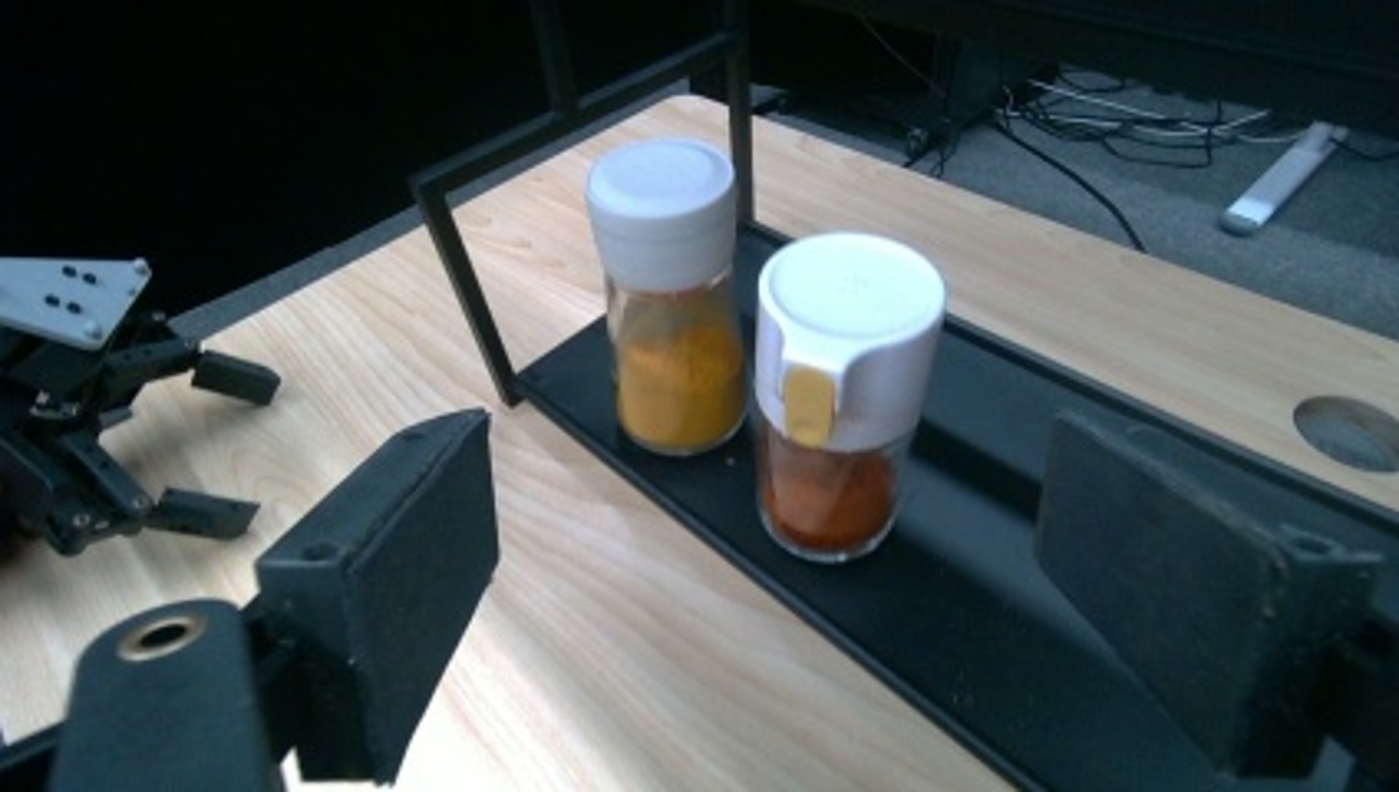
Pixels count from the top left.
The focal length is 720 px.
The width across the white cap located at <661, 209> works out to 2 inches.
